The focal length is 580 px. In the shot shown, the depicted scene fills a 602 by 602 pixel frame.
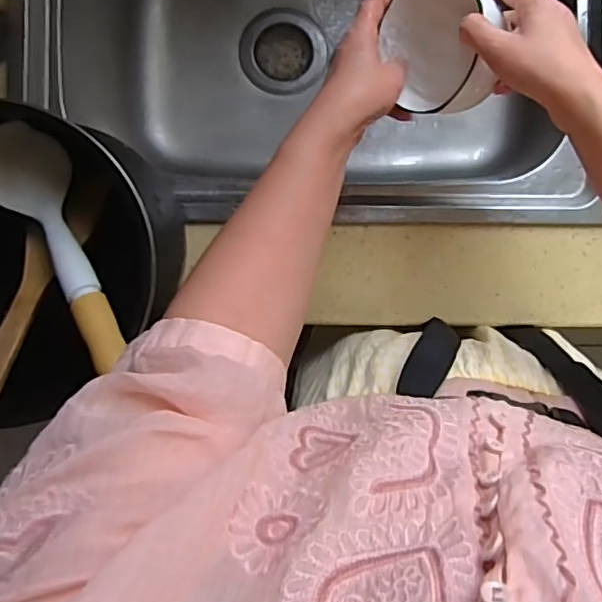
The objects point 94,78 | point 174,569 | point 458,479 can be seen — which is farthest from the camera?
point 94,78

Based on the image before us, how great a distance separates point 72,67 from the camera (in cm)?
61.2

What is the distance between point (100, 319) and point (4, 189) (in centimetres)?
14.8

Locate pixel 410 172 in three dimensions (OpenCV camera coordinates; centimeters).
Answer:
(14.0, -16.5, 71.1)

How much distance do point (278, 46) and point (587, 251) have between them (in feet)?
1.494

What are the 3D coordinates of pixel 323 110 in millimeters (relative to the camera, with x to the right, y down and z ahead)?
(15, -133, 387)

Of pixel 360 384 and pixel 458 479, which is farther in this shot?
pixel 360 384

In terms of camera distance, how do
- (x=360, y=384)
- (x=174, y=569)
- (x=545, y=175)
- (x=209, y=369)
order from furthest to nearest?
(x=545, y=175)
(x=360, y=384)
(x=209, y=369)
(x=174, y=569)

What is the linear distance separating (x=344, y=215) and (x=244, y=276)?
19.8cm

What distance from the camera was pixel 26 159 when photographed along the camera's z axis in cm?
49.7

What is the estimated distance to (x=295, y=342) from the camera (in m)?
0.398

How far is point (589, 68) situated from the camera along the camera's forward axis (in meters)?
0.324

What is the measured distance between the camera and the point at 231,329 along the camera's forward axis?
349mm

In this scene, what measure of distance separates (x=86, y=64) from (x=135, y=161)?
0.213 m

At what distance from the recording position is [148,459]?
28.2 centimetres

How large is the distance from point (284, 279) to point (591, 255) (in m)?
0.330

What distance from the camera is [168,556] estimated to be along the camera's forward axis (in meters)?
0.219

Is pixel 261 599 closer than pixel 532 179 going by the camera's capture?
Yes

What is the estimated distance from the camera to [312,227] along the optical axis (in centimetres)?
39.2

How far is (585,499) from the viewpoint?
23.2 centimetres

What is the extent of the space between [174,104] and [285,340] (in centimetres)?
45.2

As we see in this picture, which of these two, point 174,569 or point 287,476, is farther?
point 287,476

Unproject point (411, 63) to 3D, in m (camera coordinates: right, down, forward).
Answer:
(0.095, -0.206, 0.467)
